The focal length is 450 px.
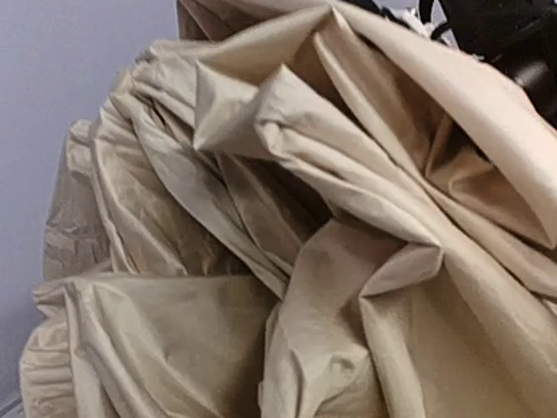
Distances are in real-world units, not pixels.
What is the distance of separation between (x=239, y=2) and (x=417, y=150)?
7.7cm

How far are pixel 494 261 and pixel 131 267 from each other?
0.10 metres

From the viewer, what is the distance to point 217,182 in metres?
0.13

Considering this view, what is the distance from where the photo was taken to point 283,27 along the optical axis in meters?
0.11

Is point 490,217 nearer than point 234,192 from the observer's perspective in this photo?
Yes

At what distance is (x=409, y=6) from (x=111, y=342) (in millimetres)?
716

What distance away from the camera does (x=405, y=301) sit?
0.10m

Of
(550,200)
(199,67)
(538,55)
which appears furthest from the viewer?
(538,55)

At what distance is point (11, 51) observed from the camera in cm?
52.2

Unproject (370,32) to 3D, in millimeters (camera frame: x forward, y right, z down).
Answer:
(102, 22, -43)

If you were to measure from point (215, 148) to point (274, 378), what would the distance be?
0.06m

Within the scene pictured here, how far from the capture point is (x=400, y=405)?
9.1 centimetres

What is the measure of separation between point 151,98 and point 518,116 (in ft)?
0.35

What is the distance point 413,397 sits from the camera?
0.302 ft

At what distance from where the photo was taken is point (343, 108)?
10.8 cm

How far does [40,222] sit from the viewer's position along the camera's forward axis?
0.59m

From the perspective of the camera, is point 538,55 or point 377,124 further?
point 538,55

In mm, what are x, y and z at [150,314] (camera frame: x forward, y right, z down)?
(118, -35, 29)

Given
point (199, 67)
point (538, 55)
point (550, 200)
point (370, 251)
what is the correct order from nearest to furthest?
point (550, 200)
point (370, 251)
point (199, 67)
point (538, 55)

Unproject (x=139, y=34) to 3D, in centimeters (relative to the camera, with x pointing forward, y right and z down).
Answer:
(68.6, -23.1, -28.9)

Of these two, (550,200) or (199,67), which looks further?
(199,67)

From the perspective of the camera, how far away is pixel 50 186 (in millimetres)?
599

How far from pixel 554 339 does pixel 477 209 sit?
36 millimetres
